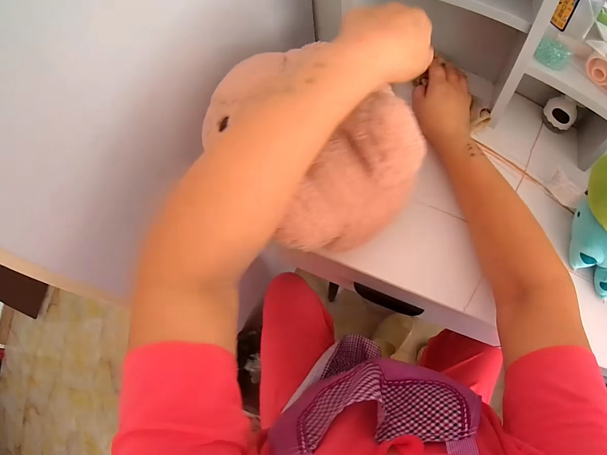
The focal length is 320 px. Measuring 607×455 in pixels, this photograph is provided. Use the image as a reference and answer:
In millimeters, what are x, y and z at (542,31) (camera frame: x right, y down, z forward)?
(237, -216, 213)

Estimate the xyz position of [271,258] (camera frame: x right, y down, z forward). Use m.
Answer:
(-0.083, 0.079, 0.811)

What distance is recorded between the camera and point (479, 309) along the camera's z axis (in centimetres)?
29.2

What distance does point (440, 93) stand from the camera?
13.54 inches

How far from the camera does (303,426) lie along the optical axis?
0.775ft

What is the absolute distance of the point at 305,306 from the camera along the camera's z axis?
60.0 cm

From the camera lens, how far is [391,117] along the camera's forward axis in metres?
0.236

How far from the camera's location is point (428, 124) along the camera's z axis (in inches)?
13.75

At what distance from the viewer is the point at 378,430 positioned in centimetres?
23.5

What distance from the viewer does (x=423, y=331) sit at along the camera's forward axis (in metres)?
0.925

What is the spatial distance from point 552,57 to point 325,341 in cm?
58.8

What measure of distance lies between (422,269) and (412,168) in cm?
12.2

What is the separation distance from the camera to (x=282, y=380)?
50.0cm

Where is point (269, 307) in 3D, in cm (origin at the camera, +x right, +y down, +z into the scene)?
(-6.9, 15.6, 60.9)
